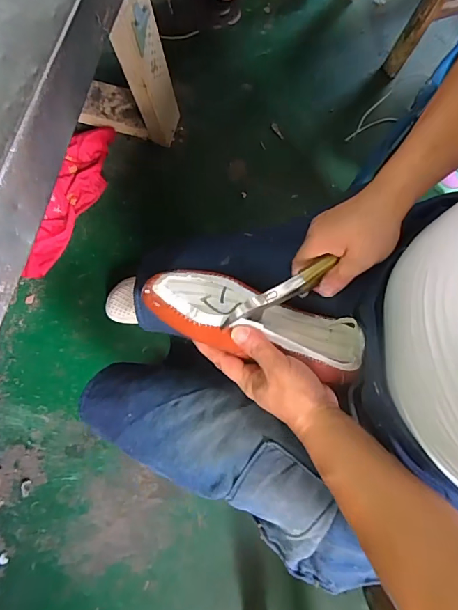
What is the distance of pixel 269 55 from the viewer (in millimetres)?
1112

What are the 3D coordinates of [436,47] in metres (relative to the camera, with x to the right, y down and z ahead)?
(0.527, -0.657, 0.973)

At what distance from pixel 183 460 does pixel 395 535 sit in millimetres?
228

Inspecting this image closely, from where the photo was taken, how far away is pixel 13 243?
34.6 centimetres

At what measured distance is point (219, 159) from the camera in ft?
3.426

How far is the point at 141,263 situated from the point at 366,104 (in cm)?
74.8

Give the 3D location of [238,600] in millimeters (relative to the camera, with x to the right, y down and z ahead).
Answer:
(23, 650, 944)

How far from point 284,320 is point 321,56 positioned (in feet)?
3.320

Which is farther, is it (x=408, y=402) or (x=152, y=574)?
(x=152, y=574)

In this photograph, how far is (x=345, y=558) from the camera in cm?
42.6

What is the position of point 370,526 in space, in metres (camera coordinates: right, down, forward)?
(0.108, 0.165, 0.313)

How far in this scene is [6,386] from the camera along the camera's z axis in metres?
1.018

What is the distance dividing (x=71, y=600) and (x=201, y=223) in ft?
2.993

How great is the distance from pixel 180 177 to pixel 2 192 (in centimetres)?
76.2

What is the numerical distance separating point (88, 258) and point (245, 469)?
0.785 m

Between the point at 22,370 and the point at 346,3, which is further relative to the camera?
the point at 346,3

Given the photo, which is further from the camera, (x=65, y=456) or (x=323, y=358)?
(x=65, y=456)

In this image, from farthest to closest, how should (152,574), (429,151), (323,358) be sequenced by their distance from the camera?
(152,574), (323,358), (429,151)

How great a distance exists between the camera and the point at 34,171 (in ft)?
1.145

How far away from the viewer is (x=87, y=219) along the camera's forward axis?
3.492ft

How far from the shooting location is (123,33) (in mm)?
693

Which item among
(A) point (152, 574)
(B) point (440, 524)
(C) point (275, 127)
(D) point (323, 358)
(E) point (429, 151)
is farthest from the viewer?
(C) point (275, 127)

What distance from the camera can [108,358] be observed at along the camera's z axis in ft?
3.272
